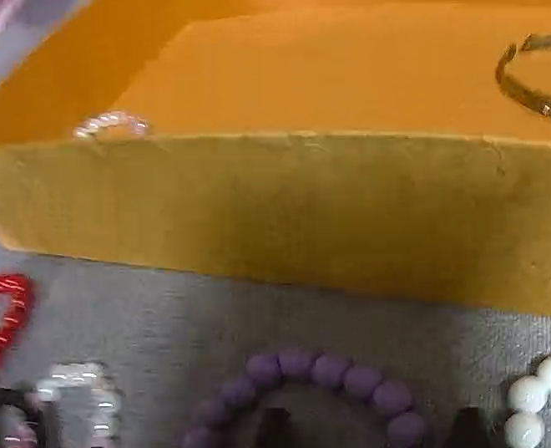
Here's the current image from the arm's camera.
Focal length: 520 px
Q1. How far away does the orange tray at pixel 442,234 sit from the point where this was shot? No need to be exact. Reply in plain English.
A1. The orange tray at pixel 442,234 lies at roughly 114 millimetres from the camera.

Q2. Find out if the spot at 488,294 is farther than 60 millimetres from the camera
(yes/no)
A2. yes

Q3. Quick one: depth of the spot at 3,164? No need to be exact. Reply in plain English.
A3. Measured from the camera, the spot at 3,164 is 164 millimetres away.

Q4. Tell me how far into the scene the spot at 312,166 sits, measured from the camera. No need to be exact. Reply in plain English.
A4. The spot at 312,166 has a depth from the camera of 113 millimetres.

